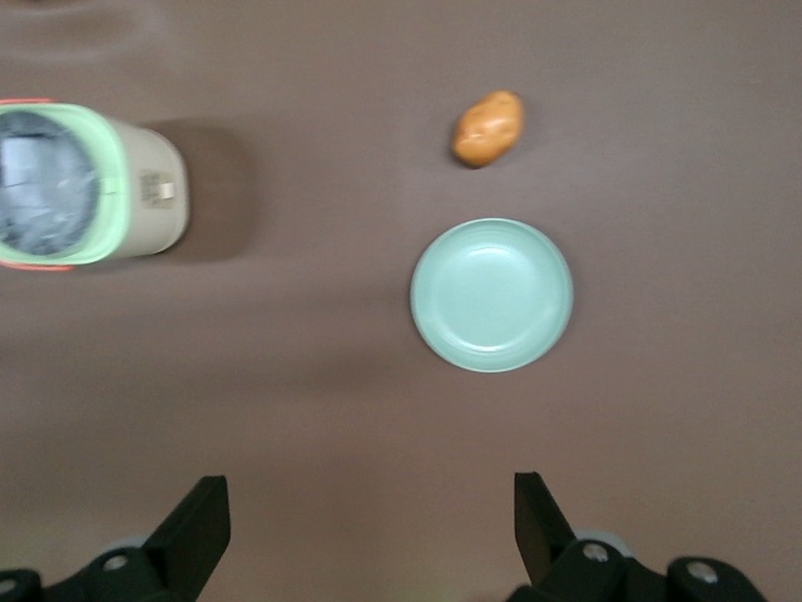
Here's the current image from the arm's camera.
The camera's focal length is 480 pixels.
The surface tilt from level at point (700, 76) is 0 deg.
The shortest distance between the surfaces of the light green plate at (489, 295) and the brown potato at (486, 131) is 6.4 cm.
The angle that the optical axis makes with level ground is 80 deg.
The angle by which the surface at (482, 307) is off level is 1 deg.
